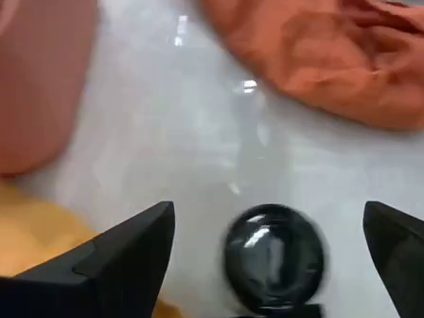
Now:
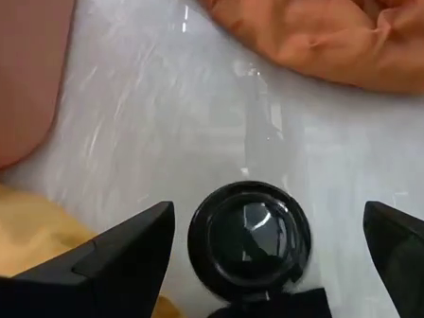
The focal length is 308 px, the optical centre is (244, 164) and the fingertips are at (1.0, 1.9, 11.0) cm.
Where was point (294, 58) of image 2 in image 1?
[301, 89]
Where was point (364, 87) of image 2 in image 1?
[364, 122]
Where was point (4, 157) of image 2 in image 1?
[21, 163]
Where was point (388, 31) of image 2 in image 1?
[388, 75]
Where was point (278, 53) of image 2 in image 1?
[286, 84]
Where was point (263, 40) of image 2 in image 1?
[273, 71]
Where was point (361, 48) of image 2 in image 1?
[362, 87]
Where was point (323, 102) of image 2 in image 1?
[324, 132]
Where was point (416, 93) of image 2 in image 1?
[408, 130]
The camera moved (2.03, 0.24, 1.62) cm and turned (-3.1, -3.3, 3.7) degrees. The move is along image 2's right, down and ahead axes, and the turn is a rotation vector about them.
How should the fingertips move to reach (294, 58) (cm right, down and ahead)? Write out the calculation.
In image 1: (301, 89)
Lens distortion: small
With the camera's turn undone = (301, 89) rotated by (3.1, 3.3, -3.7) degrees = (315, 66)
Disparity in x = 315 - 294 = 21 px
Pixels from centre = 315 - 244 = 71 px
Depth = (focal length × move right - pixels from centre × move ahead) / disparity = (308 × 2.03 - 71 × 1.62) / 21 = (625.24 - 115.02) / 21 = 510.22 / 21 = 24.3 cm
Right of the camera = (x - centre x) × depth / focal length = (294 - 244) × 24.3 / 308 = 3.9 cm
Down from the camera = (y - centre y) × depth / focal length = (58 - 164) × 24.3 / 308 = -8.4 cm
Offset = (right, down, depth) - fingertips = (3.9, -8.4, 24.3) - (1.0, 1.9, 11.0) = (2.9, -10.3, 13.3) cm
Would closing now pinch that exact spot? no
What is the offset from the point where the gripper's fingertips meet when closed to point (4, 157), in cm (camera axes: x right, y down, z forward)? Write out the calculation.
In image 1: (21, 163)
Lens distortion: small
With the camera's turn undone = (21, 163) rotated by (3.1, 3.3, -3.7) degrees = (47, 160)
Disparity in x = 47 - 4 = 43 px
Pixels from centre = 47 - 244 = -197 px
Depth = (focal length × move right - pixels from centre × move ahead) / disparity = (308 × 2.03 - (-197) × 1.62) / 43 = (625.24 - (-319.14)) / 43 = 944.38 / 43 = 22.0 cm
Right of the camera ≈ -17.4 cm
Down from the camera ≈ -0.5 cm
Offset = (right, down, depth) - fingertips = (-17.4, -0.5, 22.0) - (1.0, 1.9, 11.0) = (-18.4, -2.4, 11.0) cm
Would closing now pinch that exact spot? no
